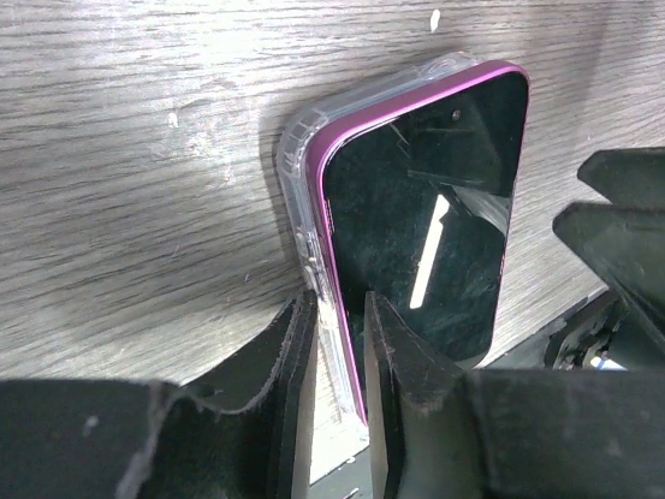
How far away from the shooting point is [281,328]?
0.108 m

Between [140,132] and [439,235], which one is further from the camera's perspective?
[439,235]

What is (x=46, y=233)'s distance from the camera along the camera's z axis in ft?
0.322

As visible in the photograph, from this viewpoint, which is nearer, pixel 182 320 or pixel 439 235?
pixel 182 320

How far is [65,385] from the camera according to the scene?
0.114ft

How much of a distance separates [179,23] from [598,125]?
8.22 inches

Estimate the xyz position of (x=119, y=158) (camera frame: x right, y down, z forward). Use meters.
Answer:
(-0.044, -0.019, 0.100)

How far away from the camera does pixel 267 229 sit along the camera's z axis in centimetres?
13.2

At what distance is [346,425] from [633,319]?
10.43 inches

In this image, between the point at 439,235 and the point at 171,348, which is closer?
the point at 171,348

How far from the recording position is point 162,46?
9.5 centimetres

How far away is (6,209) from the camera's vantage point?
0.092 m

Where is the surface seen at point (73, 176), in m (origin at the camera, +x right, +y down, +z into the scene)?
(-0.052, -0.015, 0.096)

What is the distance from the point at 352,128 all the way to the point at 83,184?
60 mm

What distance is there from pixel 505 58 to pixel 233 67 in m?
0.102

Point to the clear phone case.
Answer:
[298, 166]

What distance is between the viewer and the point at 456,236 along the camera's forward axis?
0.156m

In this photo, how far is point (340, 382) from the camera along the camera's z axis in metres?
0.177
